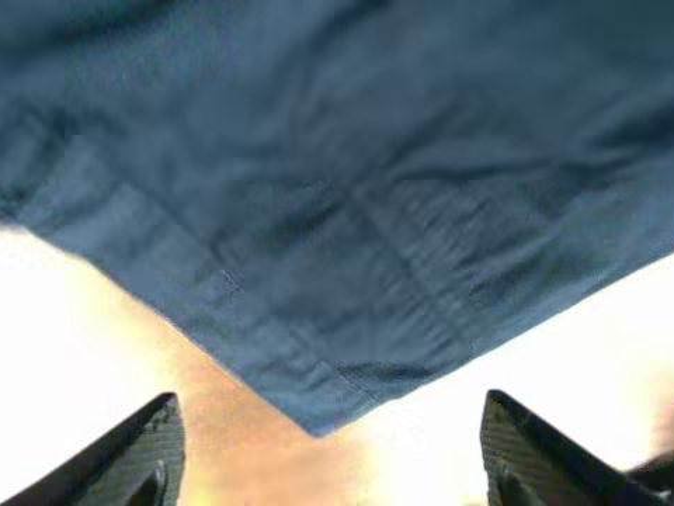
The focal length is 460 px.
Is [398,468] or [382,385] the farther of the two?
[398,468]

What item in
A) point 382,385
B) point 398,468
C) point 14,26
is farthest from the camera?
point 398,468

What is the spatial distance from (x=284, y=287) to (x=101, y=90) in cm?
10.2

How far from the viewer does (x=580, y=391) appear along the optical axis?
11.98 inches

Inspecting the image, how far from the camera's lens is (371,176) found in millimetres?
181

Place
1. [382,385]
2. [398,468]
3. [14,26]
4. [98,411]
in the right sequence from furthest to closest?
[398,468] > [382,385] > [98,411] > [14,26]

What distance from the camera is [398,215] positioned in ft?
0.64

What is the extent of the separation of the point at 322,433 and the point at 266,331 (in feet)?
0.29

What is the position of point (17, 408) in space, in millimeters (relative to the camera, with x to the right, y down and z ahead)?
(-146, 71, 205)

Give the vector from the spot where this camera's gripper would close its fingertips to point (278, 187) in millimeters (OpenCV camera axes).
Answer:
(-21, -59, 80)

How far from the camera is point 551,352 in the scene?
27.4 cm

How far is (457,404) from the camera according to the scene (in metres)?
0.28

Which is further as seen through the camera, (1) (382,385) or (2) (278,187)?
(1) (382,385)

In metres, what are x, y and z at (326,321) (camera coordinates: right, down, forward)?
(-0.005, 0.033, 0.218)

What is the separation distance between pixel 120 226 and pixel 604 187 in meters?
0.21

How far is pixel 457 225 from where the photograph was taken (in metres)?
0.20

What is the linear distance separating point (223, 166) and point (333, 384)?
0.435 feet

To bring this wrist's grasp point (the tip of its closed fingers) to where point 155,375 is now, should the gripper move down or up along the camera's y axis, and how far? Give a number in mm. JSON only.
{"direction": "down", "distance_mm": 24}

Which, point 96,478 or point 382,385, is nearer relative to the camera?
point 96,478

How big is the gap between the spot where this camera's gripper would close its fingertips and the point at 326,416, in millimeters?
168

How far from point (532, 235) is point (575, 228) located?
0.86 inches

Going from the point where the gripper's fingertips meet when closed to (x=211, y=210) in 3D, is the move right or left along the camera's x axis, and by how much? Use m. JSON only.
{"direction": "left", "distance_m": 0.047}

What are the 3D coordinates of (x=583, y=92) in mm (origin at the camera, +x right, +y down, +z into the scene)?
(99, -65, 183)

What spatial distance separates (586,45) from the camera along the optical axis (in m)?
0.17

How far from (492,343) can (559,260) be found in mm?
57

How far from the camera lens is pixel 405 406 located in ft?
0.88

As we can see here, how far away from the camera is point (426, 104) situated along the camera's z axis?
0.17m
